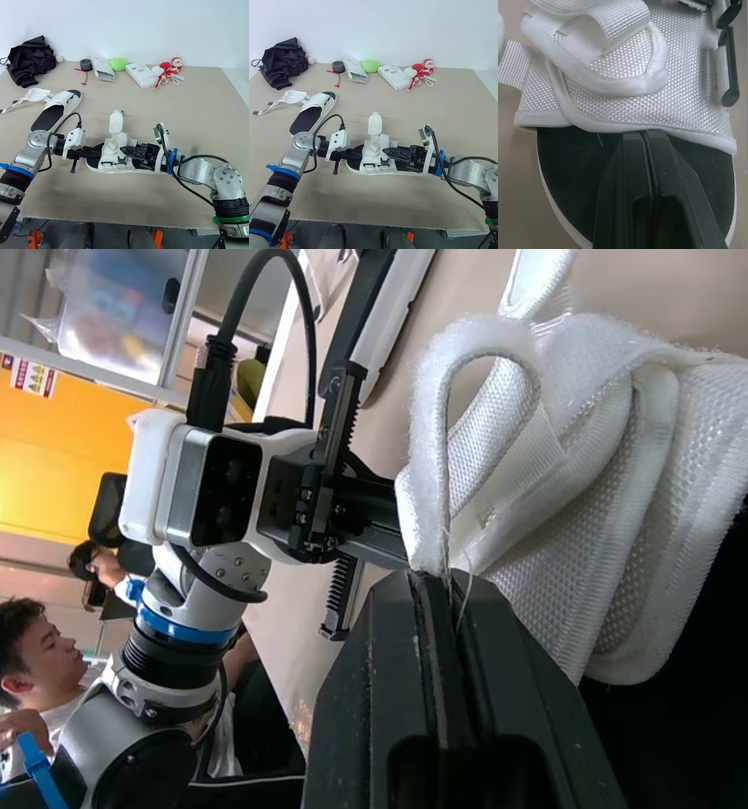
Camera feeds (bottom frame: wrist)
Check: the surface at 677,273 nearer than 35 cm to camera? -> Yes
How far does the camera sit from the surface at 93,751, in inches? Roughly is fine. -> 11 in
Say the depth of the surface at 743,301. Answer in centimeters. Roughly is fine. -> 15 cm
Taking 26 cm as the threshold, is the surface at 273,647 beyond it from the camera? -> Yes
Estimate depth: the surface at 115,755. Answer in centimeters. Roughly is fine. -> 27 cm
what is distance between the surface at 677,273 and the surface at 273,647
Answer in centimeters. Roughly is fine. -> 41 cm
